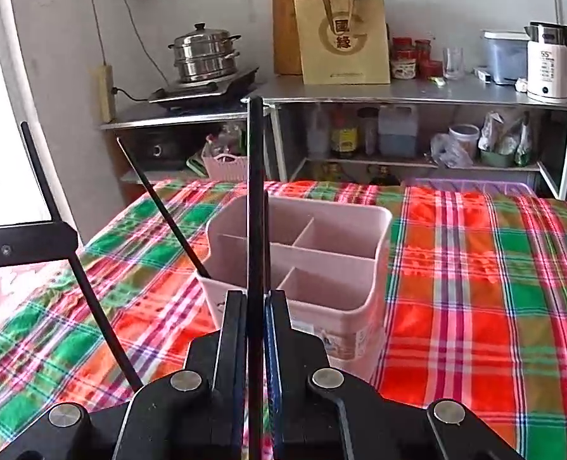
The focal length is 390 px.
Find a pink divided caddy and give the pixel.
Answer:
(374, 217)

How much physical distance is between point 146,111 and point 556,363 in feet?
5.085

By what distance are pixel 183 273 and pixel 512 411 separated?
0.415 metres

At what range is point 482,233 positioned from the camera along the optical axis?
494mm

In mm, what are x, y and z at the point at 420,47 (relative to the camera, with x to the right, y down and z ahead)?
(546, -695, 1333)

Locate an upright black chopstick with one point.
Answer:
(40, 174)

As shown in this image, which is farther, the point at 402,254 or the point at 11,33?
the point at 11,33

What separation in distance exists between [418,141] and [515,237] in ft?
3.599

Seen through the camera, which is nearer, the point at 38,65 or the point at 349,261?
the point at 349,261

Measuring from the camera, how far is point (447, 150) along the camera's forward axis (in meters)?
1.406

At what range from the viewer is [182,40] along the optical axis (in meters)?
1.316

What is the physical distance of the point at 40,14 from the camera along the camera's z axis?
3.424ft

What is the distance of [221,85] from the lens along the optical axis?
129.3 cm

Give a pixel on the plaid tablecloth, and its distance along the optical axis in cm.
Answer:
(507,319), 35.8 cm

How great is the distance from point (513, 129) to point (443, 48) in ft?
1.342

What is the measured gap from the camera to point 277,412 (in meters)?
0.070

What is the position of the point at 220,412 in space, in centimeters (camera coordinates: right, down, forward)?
(-1.2, 3.6, 7.1)

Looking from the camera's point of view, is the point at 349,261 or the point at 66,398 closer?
the point at 349,261

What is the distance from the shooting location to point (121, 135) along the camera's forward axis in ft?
5.012

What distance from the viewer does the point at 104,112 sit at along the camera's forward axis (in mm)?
1413
